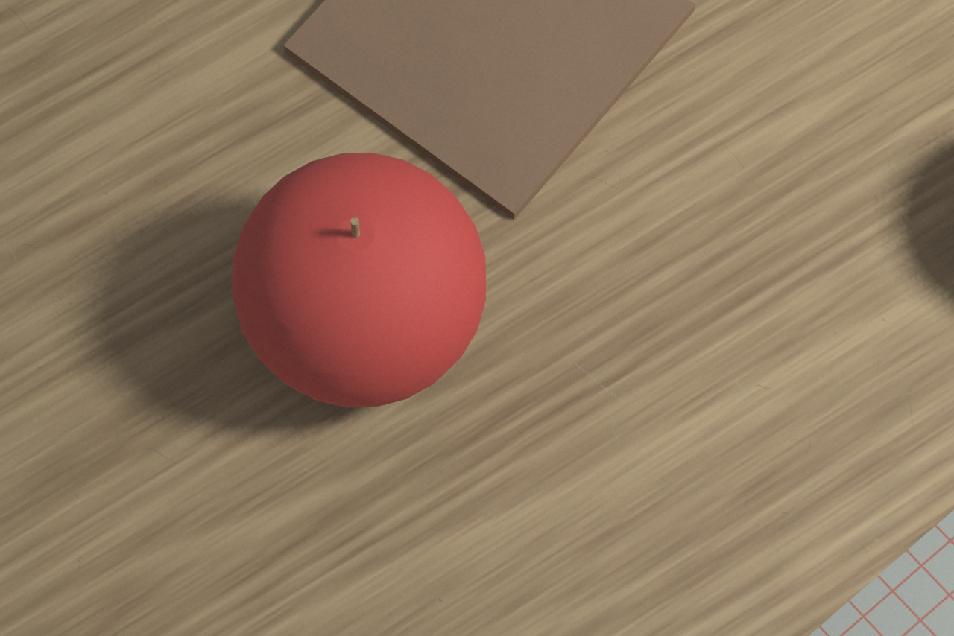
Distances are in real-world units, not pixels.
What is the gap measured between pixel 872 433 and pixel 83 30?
11.88 inches

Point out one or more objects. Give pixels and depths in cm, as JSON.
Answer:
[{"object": "tile", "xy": [487, 76], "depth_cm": 102.4}]

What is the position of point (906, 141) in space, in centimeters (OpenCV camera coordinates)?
(14.6, -6.0, 102.1)

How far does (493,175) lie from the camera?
101.0 cm

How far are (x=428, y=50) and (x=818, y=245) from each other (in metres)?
0.148

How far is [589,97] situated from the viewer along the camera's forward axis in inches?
40.19

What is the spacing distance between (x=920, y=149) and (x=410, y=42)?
177 millimetres

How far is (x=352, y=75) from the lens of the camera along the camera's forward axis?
1.023 metres

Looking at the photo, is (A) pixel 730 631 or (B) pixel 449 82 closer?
(A) pixel 730 631

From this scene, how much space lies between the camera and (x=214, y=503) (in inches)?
38.32

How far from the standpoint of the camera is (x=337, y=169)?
942mm

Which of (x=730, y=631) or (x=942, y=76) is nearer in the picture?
(x=730, y=631)

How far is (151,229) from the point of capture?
1008 millimetres

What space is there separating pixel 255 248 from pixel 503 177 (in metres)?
0.109

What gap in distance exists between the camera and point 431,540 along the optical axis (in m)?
0.969

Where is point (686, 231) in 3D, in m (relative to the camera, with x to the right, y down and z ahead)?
(0.070, -0.029, 1.009)

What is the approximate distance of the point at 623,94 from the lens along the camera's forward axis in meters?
1.027
